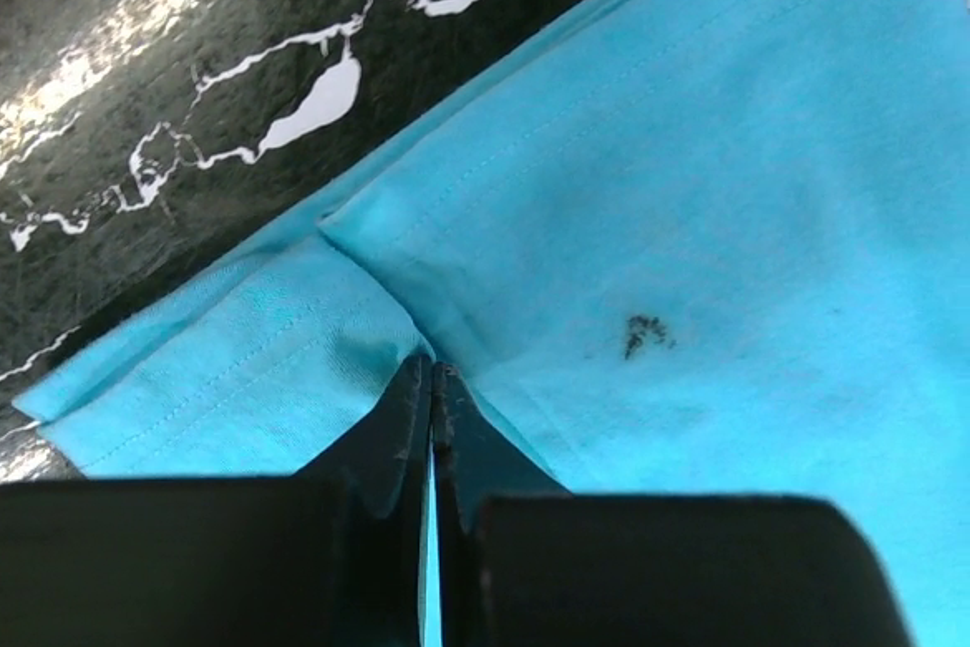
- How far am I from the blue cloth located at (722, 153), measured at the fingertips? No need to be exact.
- 3 inches
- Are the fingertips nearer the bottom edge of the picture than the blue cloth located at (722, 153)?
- yes
